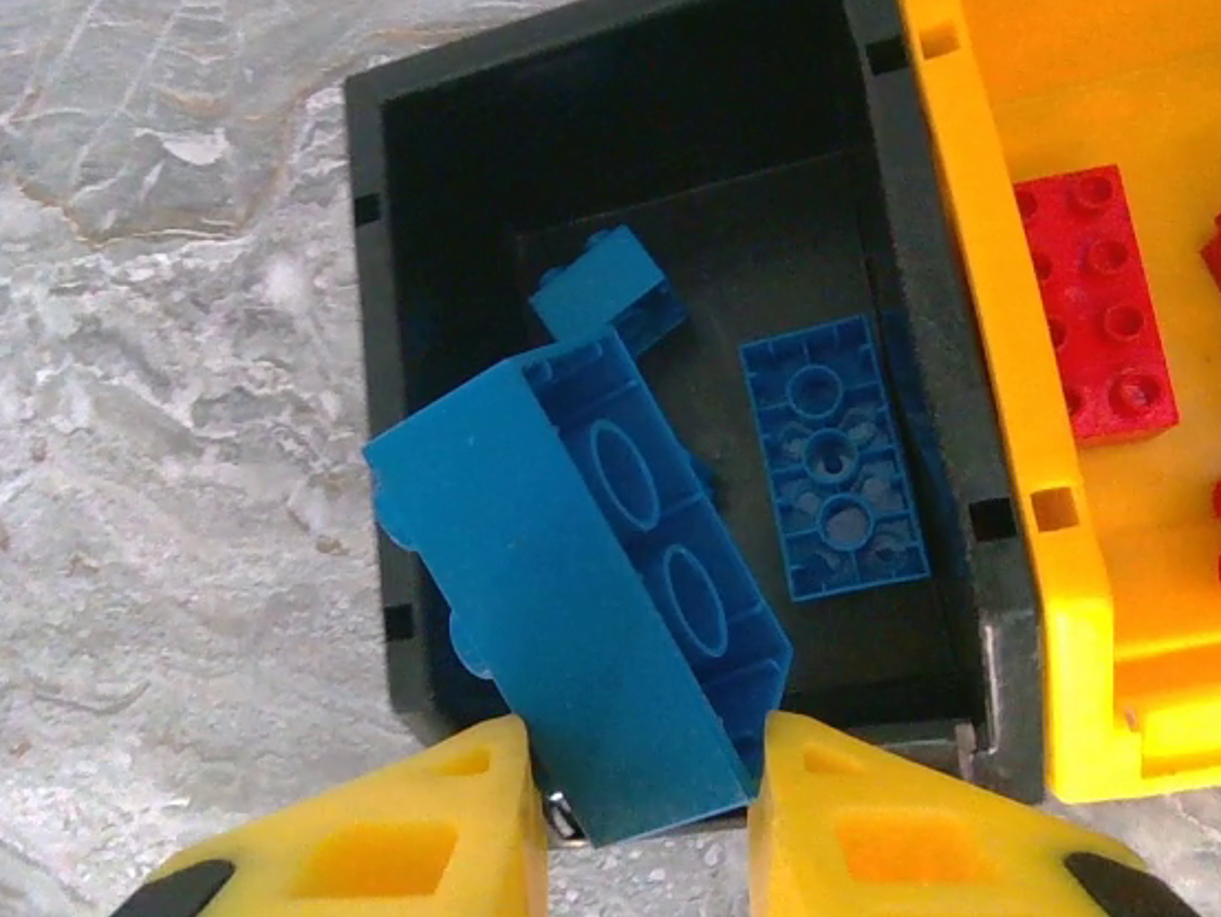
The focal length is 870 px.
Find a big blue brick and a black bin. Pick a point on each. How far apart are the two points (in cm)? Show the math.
Big blue brick: at (576, 622), depth ≈ 8.5 cm
Black bin: at (444, 201), depth ≈ 21.0 cm
Difference in the image plane ≈ 8.7 cm
Depth difference = 21.0 − 8.5 = 12.5 cm
Total distance = √(difference in the image plane² + depth difference²) = √(8.7² + 12.5²) = 15.2 cm
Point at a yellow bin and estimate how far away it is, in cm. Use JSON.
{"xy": [962, 201], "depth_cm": 15.4}
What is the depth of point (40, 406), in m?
0.308
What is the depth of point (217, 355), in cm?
29.1
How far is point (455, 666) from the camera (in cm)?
17.7
